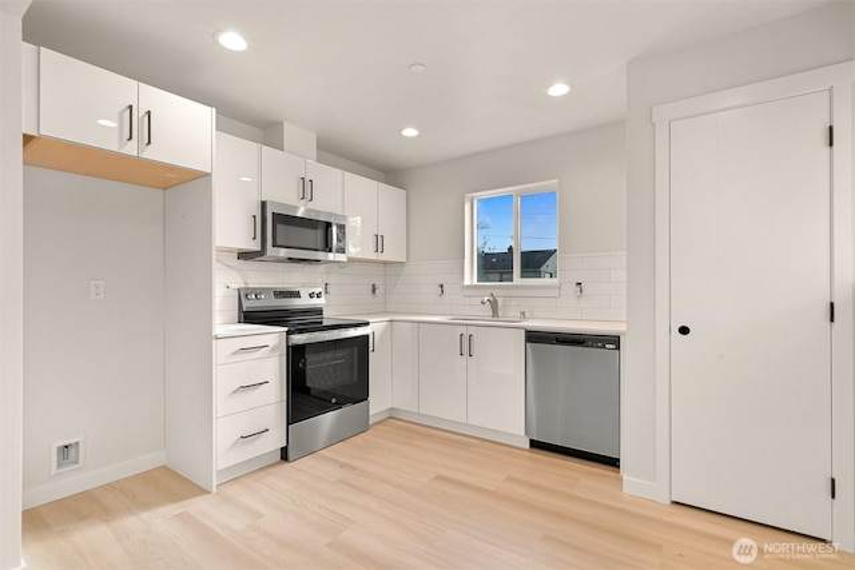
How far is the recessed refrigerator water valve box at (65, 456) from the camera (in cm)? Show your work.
Edge pixels: (81, 438), (51, 475)
Actual span ≈ 26.3 cm
Span in pixels = √((81 - 51)² + (475 - 438)²) = 48 px
Focal length ≈ 420 px
Distance = focal length · actual span / span in pixels = 420 · 26.3 / 48 = 230.1 cm
